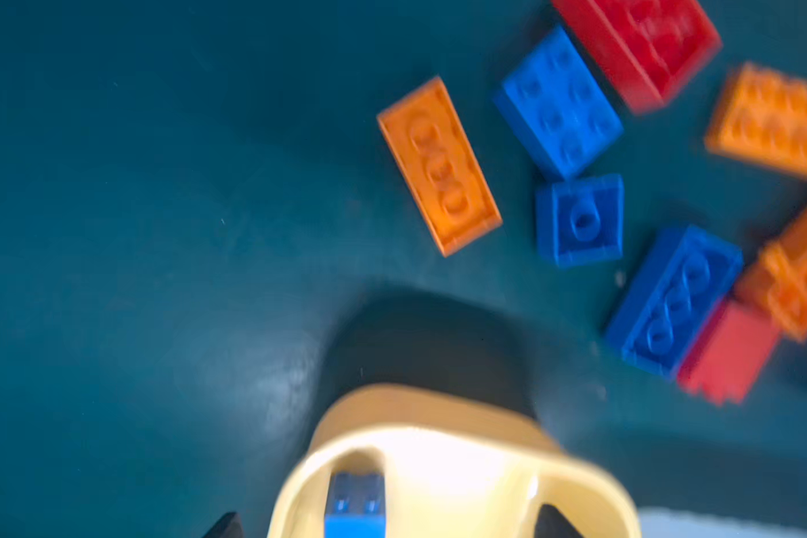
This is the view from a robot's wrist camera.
To get the orange brick @ x=421, y=129 over to the small blue brick @ x=579, y=208, would it have to go right or left in the image? right
gripper needs to back off from the orange brick @ x=421, y=129 — up or down in the frame? down
Would the fingertips end up beyond the small blue brick @ x=579, y=208 if the gripper moved forward exactly 5.7cm? nope
